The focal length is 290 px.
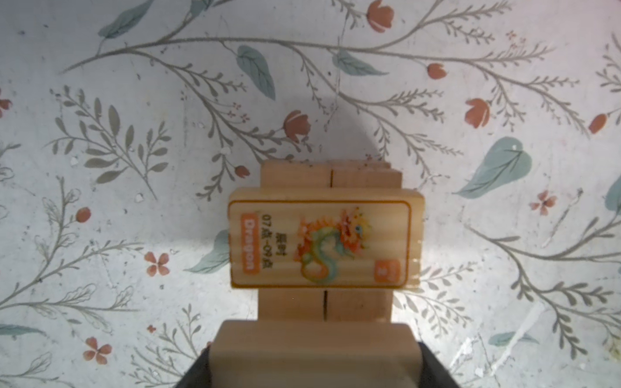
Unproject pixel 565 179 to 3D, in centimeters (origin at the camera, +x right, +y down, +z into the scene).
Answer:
(11.4, -0.6, 13.0)

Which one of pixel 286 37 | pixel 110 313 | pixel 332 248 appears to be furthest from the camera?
pixel 110 313

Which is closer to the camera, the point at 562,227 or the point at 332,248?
the point at 332,248

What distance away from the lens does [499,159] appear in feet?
0.423

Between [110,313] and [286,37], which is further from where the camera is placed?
[110,313]

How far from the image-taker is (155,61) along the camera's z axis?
0.124 meters

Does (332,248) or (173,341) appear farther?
(173,341)

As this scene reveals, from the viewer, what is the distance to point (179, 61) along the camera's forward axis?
0.407 feet

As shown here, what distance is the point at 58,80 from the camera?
12.6 centimetres

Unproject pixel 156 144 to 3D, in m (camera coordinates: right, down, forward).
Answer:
(-0.068, -0.020, 0.130)

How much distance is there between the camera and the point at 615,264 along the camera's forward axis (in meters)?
0.136

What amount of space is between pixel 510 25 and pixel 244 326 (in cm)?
14.7

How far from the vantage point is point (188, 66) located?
0.408 feet

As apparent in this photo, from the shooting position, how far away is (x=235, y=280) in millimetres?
94

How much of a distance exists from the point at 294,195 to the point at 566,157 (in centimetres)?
12.5

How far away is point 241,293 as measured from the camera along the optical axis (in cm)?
14.1

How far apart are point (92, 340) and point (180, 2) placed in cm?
15.3

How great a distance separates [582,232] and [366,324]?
118 millimetres

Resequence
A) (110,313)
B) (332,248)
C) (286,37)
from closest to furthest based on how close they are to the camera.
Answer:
(332,248) < (286,37) < (110,313)

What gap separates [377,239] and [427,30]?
0.282 feet

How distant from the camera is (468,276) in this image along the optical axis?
0.454 feet

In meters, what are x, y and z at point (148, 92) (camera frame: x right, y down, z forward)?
(-0.069, -0.041, 0.126)

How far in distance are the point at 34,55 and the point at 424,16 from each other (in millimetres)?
163
